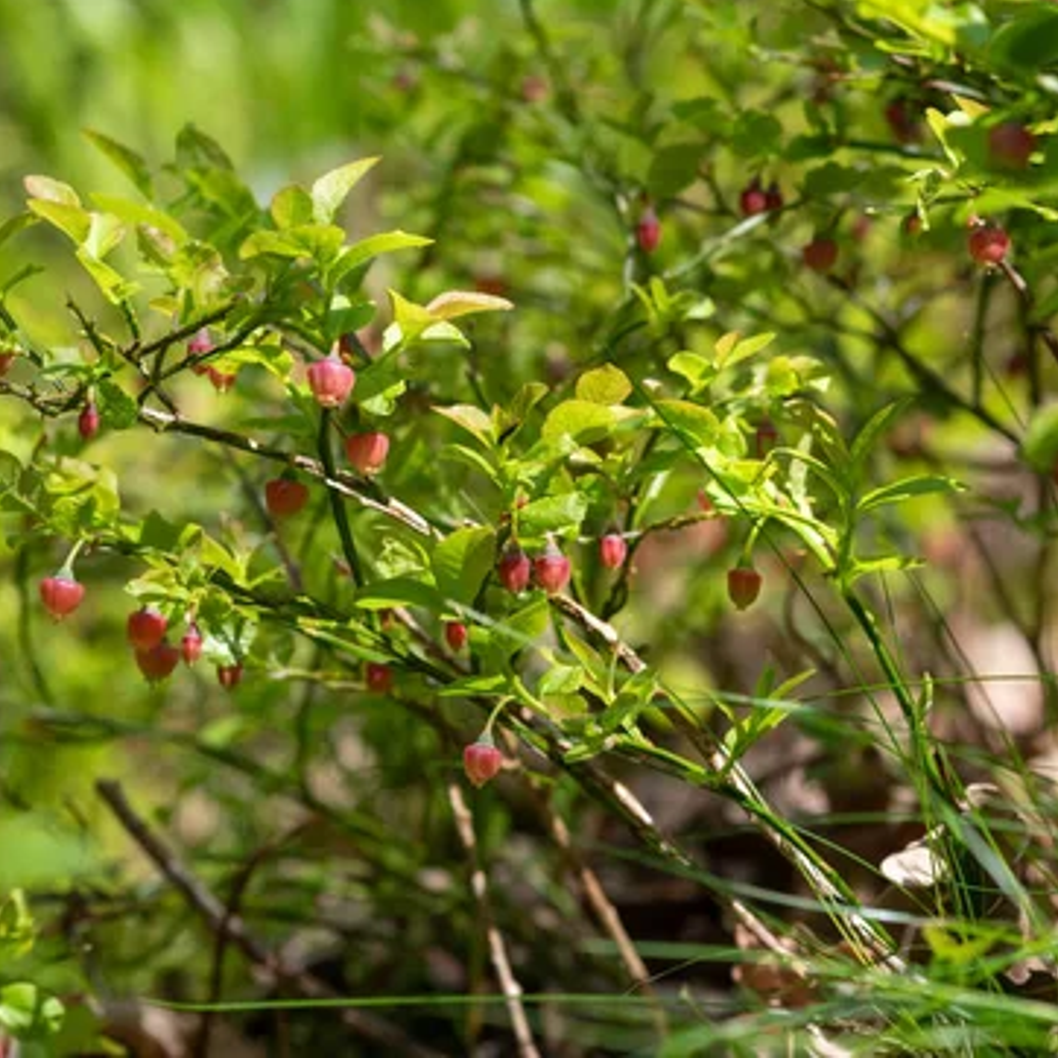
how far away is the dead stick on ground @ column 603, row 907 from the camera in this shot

about 415 mm

